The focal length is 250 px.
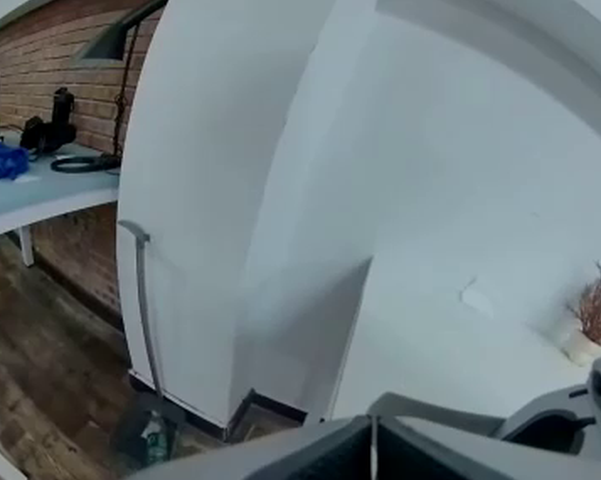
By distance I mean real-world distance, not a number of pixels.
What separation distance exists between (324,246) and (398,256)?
7.59 inches

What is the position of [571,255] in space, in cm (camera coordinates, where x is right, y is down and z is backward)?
(70.0, 0.3, -43.0)

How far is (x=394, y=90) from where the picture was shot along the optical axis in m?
0.532

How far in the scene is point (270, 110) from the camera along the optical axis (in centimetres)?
45.5

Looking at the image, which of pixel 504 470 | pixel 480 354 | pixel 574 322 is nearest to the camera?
pixel 504 470

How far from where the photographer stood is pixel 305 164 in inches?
23.58

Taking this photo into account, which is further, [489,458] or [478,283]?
[478,283]

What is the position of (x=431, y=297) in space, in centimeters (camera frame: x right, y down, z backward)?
(28.6, 12.2, -49.8)

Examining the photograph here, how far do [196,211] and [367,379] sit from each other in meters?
0.476

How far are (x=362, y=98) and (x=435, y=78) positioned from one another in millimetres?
171

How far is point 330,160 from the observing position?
2.018ft

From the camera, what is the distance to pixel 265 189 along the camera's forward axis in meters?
0.491

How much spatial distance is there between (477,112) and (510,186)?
0.634 feet

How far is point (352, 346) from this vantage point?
10.67 inches

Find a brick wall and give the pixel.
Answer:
[61,46]

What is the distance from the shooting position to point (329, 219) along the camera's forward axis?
0.646 meters

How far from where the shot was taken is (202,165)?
523 mm

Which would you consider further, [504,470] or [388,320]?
[388,320]
